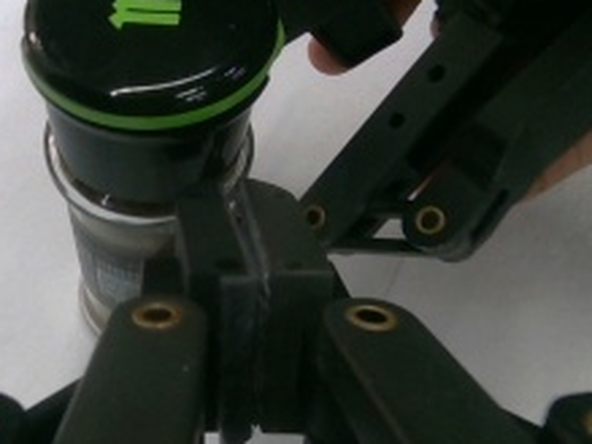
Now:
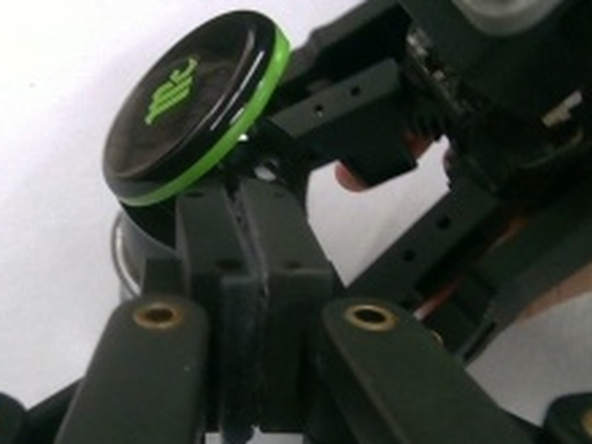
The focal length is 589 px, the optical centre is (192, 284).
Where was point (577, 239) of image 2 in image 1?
out of view
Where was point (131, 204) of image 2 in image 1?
moved
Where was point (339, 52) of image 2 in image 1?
moved
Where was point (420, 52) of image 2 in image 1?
out of view
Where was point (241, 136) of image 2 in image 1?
moved
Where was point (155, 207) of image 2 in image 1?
moved
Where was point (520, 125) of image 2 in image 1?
out of view
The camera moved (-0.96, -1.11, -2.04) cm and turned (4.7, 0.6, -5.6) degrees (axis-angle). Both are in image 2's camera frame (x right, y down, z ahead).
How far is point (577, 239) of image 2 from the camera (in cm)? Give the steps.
Same point in image 1: out of view, so can't triangulate
Estimated depth ≈ 11.4 cm
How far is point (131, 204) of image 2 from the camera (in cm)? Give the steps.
Same point in image 1: it moved, so can't triangulate
Estimated depth ≈ 13.8 cm
